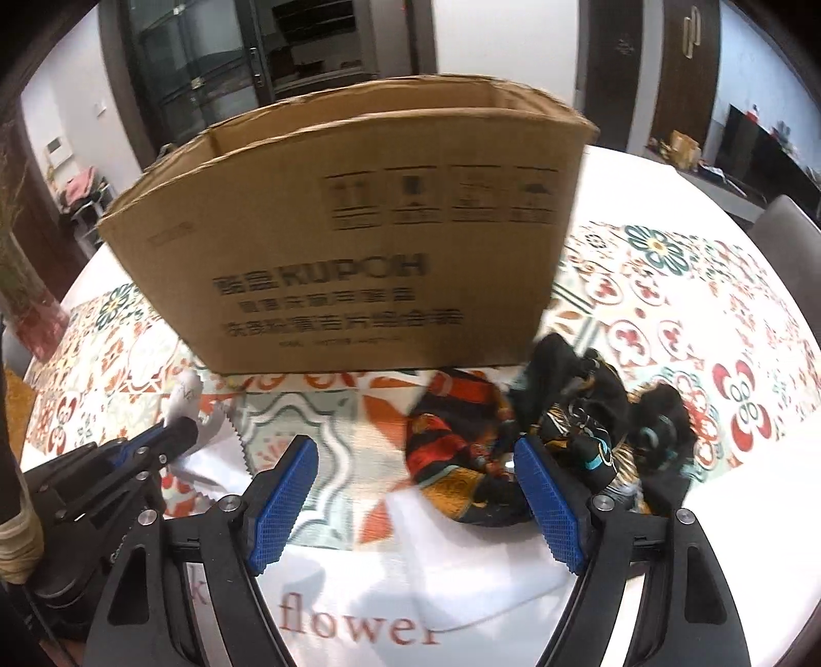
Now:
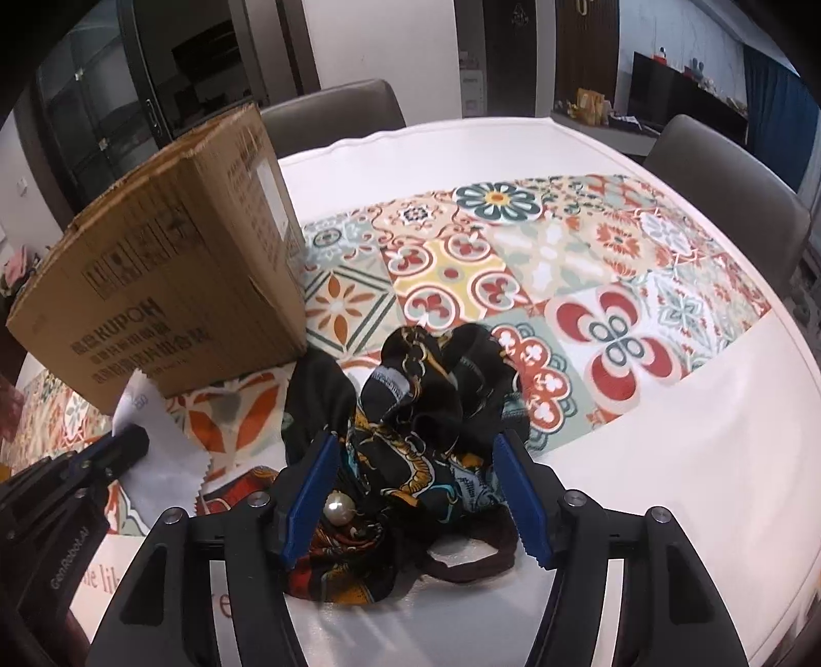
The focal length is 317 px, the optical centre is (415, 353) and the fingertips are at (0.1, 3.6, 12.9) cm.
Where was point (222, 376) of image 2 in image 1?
[416, 364]
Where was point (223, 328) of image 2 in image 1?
[479, 316]
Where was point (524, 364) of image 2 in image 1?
[695, 409]
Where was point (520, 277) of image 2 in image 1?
[687, 331]
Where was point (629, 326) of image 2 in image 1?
[750, 392]
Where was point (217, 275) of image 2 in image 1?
[527, 261]
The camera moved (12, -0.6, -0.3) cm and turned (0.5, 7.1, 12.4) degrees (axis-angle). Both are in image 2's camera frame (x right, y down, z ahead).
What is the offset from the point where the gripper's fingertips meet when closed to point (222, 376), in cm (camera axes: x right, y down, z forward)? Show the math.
Match in image 1: (416, 364)
Lens distortion: too large to triangulate
Depth by eye ≈ 19.5 cm
Right of the camera ≈ -13.7 cm
Down from the camera ≈ 1.7 cm
Offset = (right, down, depth) - fingertips = (-13.7, 1.7, 19.5) - (0.1, 3.6, 12.9) = (-13.8, -1.9, 6.6) cm
Would closing now pinch that exact spot? no
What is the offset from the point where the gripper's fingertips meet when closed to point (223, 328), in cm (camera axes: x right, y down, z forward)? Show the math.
Match in image 1: (479, 316)
Lens distortion: too large to triangulate
Depth by eye ≈ 15.9 cm
Right of the camera ≈ -11.1 cm
Down from the camera ≈ -1.4 cm
Offset = (right, down, depth) - fingertips = (-11.1, -1.4, 15.9) - (0.1, 3.6, 12.9) = (-11.2, -5.0, 3.0) cm
Would closing now pinch that exact spot? no
